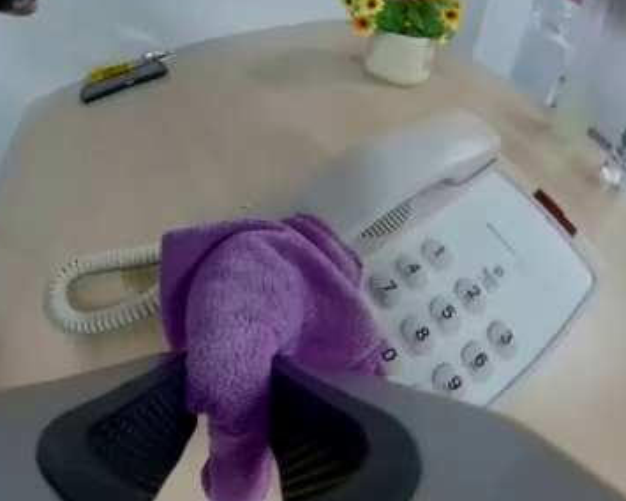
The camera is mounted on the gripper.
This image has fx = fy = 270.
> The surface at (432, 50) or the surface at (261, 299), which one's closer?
the surface at (261, 299)
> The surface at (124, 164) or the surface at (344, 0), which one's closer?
the surface at (124, 164)
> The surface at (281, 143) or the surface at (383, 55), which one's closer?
the surface at (281, 143)
